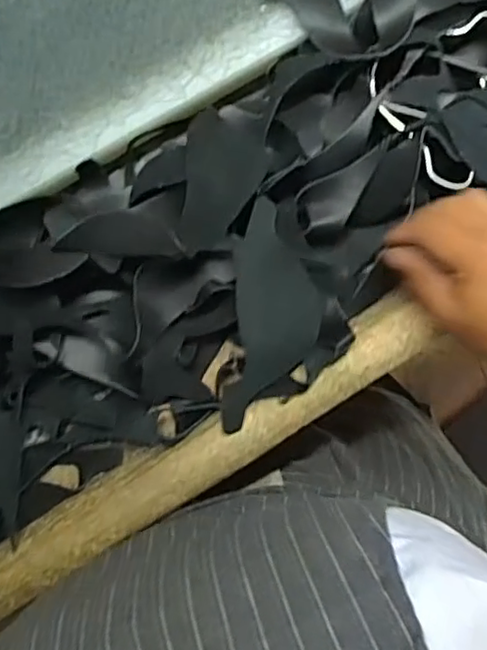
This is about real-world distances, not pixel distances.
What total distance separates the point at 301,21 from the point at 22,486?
374mm

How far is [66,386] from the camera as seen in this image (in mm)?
467

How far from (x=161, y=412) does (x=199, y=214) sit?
0.466ft

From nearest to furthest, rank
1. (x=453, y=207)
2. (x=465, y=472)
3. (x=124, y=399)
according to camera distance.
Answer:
(x=453, y=207) → (x=124, y=399) → (x=465, y=472)

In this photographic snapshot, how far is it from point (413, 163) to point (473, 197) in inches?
2.08

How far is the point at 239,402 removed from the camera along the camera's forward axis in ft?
1.461

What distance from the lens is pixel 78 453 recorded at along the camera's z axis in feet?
1.536

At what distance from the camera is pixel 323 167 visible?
0.454 metres

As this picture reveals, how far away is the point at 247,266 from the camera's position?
1.465 ft

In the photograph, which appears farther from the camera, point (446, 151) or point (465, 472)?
point (465, 472)

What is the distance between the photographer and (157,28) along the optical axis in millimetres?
453

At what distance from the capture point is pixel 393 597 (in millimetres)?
232

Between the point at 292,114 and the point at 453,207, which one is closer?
the point at 453,207

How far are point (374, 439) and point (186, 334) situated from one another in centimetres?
19.4

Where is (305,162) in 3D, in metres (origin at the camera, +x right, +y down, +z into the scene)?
(0.044, -0.114, 0.458)

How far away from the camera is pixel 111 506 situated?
1.427ft

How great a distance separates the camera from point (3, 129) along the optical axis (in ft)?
1.461

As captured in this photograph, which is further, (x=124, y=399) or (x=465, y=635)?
(x=124, y=399)

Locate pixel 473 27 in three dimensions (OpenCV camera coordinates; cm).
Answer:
(16.7, -21.6, 46.9)

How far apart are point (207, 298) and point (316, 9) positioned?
0.705 feet

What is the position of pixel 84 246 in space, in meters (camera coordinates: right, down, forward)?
(-0.106, -0.052, 0.439)

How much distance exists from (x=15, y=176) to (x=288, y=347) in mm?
218

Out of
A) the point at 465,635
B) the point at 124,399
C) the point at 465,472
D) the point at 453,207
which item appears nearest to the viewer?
the point at 465,635
